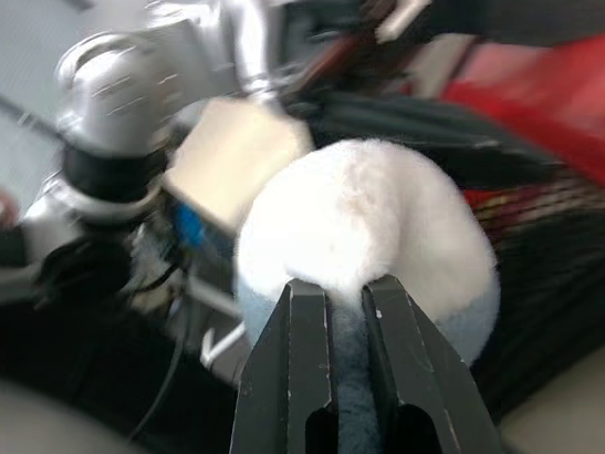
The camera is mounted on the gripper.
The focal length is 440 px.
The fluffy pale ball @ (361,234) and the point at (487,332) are 2 inches apart.
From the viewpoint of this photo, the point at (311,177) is 4 inches away.
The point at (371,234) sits 4 inches from the camera.
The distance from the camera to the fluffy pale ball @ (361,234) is 4 inches.
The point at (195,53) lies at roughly 9 inches from the camera.
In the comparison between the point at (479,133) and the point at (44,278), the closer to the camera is the point at (479,133).
